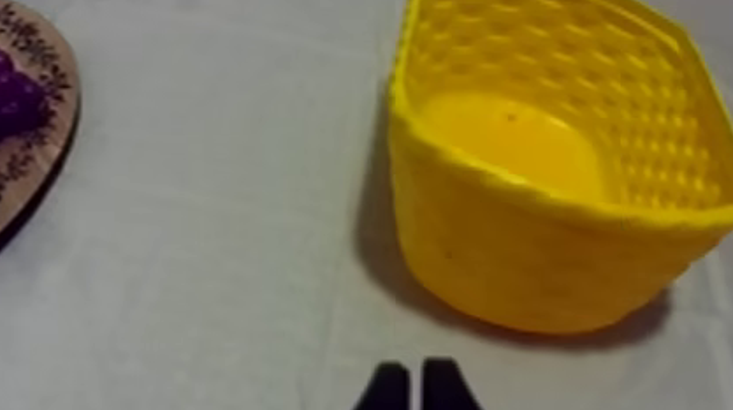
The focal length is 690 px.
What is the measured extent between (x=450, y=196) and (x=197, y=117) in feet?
0.633

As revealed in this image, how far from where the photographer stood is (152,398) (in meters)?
0.275

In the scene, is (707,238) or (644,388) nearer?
(707,238)

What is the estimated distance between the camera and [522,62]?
0.451m

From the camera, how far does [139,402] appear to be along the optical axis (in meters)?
0.273

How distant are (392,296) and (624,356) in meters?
0.127

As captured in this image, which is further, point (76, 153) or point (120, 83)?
point (120, 83)

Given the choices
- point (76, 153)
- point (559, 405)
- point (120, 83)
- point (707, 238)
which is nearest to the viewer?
point (707, 238)

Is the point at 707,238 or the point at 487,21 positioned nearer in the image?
the point at 707,238

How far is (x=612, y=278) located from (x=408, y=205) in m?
0.098

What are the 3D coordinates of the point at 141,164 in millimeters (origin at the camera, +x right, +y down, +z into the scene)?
(-126, -23, 369)

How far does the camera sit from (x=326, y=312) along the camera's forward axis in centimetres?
32.5

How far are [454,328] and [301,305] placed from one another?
0.248 feet

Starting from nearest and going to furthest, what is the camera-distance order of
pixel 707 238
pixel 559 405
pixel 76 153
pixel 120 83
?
pixel 707 238 → pixel 559 405 → pixel 76 153 → pixel 120 83

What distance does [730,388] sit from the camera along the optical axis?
0.331 m

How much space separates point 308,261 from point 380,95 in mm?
154

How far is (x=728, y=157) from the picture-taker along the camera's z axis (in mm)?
318

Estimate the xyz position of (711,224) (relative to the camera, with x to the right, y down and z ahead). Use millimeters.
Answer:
(146, 8, 265)

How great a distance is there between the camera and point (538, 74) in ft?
1.487

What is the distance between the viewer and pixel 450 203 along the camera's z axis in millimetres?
281

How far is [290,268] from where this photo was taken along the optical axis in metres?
0.339

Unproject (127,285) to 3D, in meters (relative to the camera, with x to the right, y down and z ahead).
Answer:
(-0.115, 0.038, 0.312)

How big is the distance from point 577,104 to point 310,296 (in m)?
0.240
